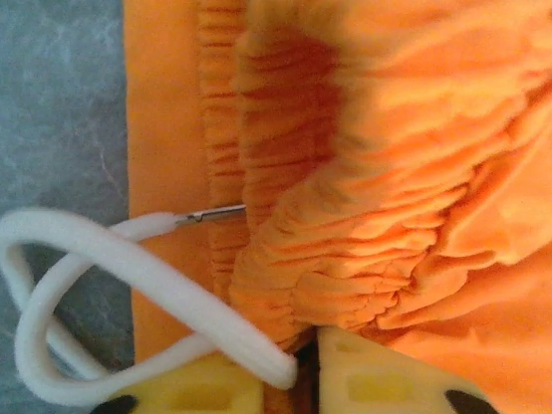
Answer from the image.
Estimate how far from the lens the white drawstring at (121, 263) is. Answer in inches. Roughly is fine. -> 3 inches
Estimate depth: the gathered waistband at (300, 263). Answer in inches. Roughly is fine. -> 3 inches
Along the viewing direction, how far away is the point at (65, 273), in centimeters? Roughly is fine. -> 9 centimeters
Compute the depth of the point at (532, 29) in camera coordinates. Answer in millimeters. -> 73 millimeters
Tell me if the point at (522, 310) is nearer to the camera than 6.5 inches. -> yes
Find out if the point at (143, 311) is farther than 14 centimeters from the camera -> no
